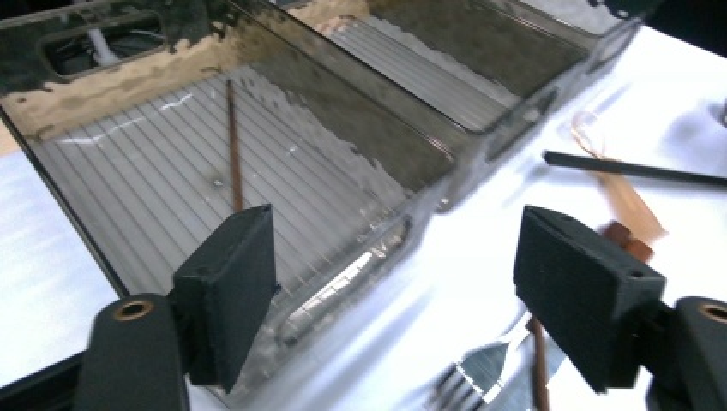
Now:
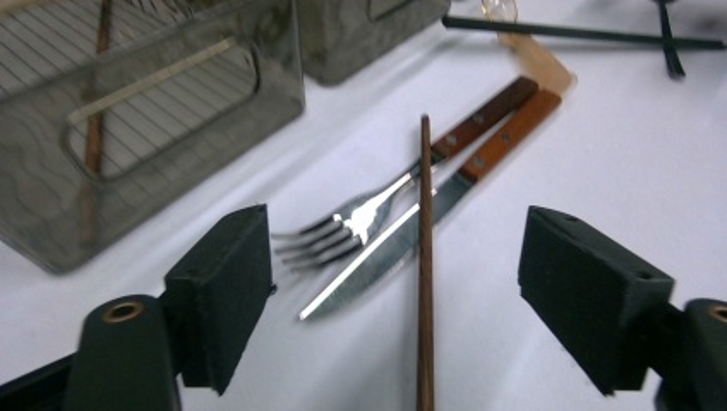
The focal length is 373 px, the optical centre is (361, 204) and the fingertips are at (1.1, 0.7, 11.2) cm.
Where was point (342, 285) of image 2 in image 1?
out of view
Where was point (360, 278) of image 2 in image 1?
out of view
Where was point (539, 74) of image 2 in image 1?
[630, 220]
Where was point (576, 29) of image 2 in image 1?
[665, 170]
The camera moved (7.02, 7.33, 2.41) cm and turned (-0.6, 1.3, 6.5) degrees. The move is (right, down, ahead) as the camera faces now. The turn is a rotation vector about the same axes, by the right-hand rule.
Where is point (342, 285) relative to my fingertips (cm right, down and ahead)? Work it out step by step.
Same point in image 1: out of view, so can't triangulate
Depth by eye ≈ 15.6 cm
Right of the camera = (x − centre x) × depth ÷ focal length = (342 − 361) × 15.6 ÷ 373 = -0.8 cm
Down from the camera = (y − centre y) × depth ÷ focal length = (285 − 204) × 15.6 ÷ 373 = 3.4 cm
Offset = (right, down, depth) − fingertips = (-0.8, 3.4, 15.6) − (1.1, 0.7, 11.2) = (-1.9, 2.7, 4.4) cm
Is that point where the fingertips would close? no
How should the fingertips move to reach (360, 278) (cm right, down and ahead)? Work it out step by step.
Same point in image 1: out of view, so can't triangulate
Depth by eye ≈ 15.8 cm
Right of the camera = (x − centre x) × depth ÷ focal length = (360 − 361) × 15.8 ÷ 373 = 0.0 cm
Down from the camera = (y − centre y) × depth ÷ focal length = (278 − 204) × 15.8 ÷ 373 = 3.1 cm
Offset = (right, down, depth) − fingertips = (0.0, 3.1, 15.8) − (1.1, 0.7, 11.2) = (-1.1, 2.4, 4.6) cm
Is that point where the fingertips would close? no
